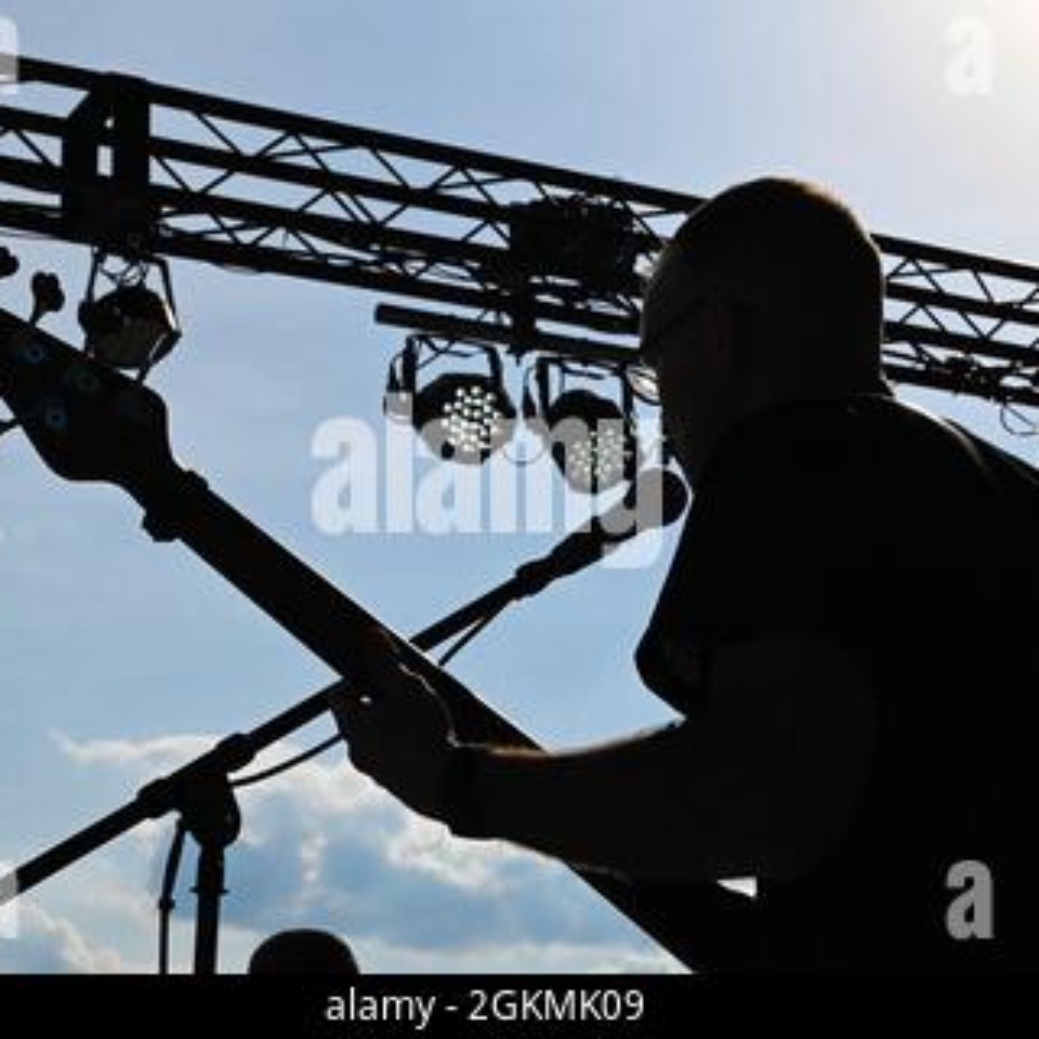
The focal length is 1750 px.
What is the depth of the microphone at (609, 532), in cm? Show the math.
Opposite edges: (511, 578), (687, 488)
Physical size parallel to the image plane ≈ 36.7 cm
Apparent size = √((687 - 511)² + (578 - 488)²) = 198 px
Distance from the camera = focal length × physical size / apparent size = 1750 × 36.7 / 198 = 324.4 cm
